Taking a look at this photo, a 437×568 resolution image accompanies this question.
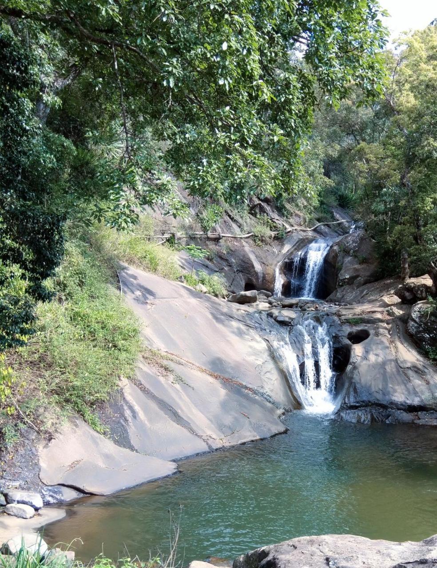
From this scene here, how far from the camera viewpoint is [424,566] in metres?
3.03

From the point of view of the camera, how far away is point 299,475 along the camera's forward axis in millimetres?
9164

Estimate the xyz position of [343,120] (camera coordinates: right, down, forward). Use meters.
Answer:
(8.23, -10.78, 31.27)

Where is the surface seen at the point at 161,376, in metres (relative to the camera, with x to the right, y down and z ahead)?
(-1.34, 2.20, 11.21)

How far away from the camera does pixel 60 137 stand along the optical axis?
12016 mm

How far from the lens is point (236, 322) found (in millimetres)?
15500

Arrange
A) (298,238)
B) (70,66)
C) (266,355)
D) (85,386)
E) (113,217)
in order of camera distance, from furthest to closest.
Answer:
1. (298,238)
2. (266,355)
3. (70,66)
4. (85,386)
5. (113,217)

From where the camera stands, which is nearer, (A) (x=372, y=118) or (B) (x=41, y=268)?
(B) (x=41, y=268)

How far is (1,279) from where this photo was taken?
6402 mm

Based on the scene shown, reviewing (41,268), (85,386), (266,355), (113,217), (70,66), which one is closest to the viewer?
(41,268)

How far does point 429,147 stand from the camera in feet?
51.0

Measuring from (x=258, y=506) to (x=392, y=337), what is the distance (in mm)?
9313

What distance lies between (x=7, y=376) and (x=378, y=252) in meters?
19.9

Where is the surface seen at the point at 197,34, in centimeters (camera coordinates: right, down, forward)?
(-34, -398, 753)

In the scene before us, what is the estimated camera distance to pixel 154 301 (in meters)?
13.8

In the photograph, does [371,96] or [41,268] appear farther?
[371,96]

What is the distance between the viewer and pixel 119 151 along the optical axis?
12.8 meters

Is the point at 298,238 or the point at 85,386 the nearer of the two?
the point at 85,386

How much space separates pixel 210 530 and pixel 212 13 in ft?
25.5

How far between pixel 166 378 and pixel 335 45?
803 cm

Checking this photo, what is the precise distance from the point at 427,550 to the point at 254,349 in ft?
36.5

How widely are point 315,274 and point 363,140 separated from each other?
11.1 meters

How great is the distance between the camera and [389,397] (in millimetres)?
13656
